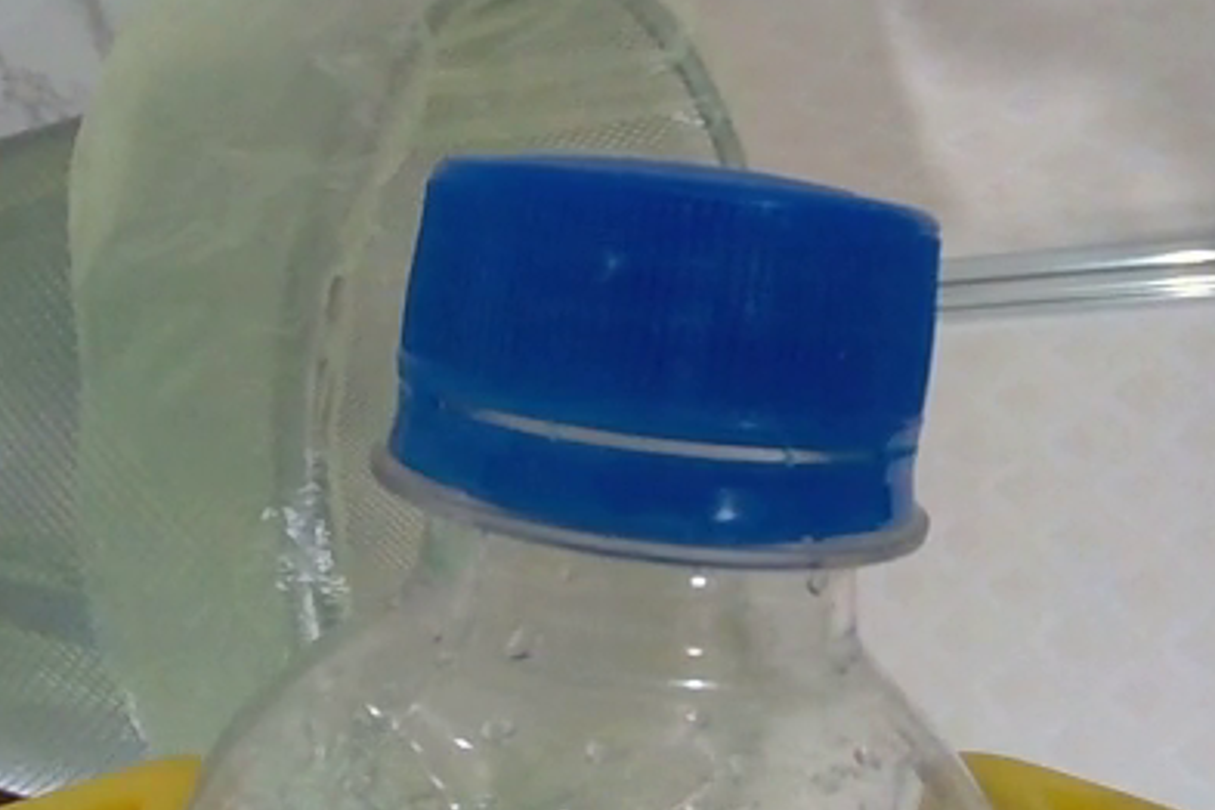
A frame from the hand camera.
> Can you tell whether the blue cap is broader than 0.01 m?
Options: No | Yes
Yes
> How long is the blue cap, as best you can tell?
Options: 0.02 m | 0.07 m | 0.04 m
0.04 m
